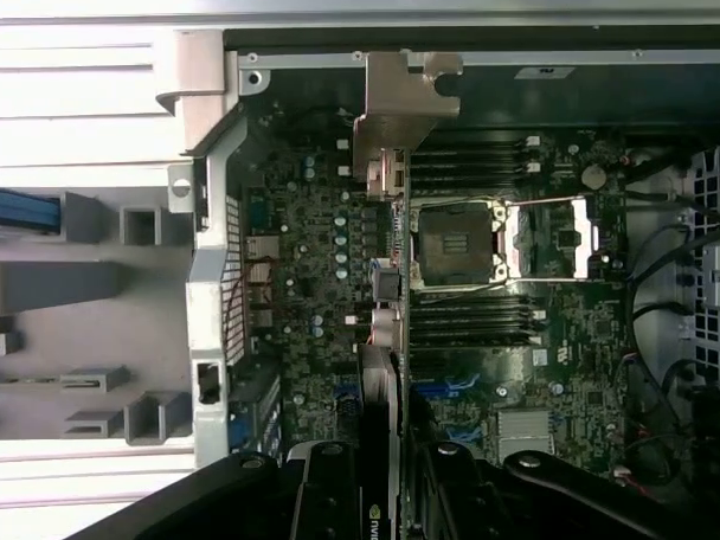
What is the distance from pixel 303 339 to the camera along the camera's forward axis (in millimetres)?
373

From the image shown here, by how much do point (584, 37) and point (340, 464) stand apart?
22.9 cm

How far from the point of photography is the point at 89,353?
38.2cm

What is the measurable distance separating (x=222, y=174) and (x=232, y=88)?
4.2 cm

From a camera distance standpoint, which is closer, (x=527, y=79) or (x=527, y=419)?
(x=527, y=79)

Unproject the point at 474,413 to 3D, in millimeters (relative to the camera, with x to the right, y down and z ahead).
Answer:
(93, 117, 378)

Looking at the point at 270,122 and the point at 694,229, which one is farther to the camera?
the point at 694,229

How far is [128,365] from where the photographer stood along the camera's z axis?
0.384 metres

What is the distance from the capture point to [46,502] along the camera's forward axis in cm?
38.9

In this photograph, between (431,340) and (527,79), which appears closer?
(527,79)

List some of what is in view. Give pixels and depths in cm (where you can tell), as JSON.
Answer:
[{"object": "gpu", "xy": [384, 339]}, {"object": "CPU socket", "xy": [457, 239], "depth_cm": 37.3}]

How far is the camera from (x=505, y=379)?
1.241ft

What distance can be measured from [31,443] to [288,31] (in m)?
0.392

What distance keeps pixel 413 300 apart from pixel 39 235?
286mm

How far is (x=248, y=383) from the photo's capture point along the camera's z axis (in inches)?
11.80

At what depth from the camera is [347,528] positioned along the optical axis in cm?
7.5

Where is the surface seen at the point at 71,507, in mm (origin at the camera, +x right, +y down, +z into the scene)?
(-244, 201, 389)

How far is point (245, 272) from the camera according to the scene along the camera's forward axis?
0.340 meters
